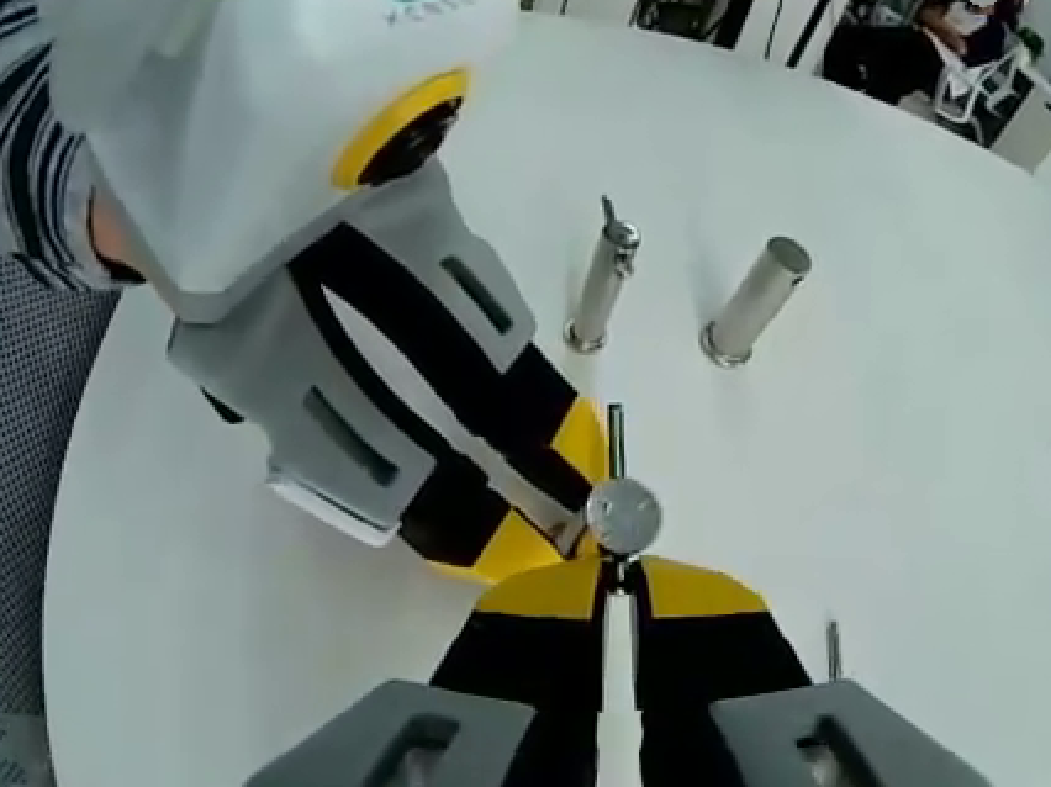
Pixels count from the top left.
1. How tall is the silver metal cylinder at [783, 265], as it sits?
2.5 inches.
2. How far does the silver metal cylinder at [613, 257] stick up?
2.5 inches.
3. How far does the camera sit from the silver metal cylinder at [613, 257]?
7.0 inches.
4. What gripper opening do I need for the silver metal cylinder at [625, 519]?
0.8 inches.
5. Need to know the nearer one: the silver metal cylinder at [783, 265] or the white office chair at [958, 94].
The silver metal cylinder.
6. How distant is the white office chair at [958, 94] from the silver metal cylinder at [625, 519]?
97.2 inches.
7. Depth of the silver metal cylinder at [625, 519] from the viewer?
4.8 inches.
